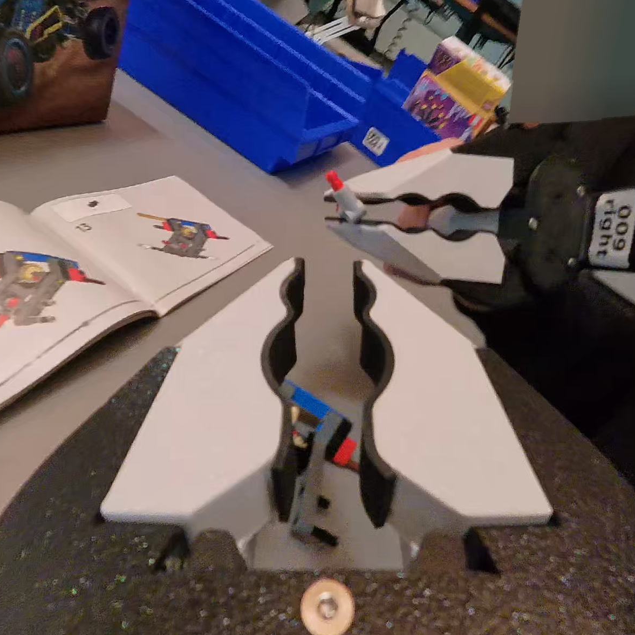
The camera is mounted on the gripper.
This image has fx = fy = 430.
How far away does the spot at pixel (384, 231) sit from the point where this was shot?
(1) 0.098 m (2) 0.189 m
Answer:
2
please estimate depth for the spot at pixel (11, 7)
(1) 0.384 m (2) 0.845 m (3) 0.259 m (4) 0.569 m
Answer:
3
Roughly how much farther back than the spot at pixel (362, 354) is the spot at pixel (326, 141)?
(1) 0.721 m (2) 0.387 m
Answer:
2
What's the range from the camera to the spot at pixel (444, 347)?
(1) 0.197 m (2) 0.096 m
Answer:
2
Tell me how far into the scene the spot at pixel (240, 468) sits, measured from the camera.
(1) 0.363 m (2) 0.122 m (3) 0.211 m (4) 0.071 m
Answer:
4
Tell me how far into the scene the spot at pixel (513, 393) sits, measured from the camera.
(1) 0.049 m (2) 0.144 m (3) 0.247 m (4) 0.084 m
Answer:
4
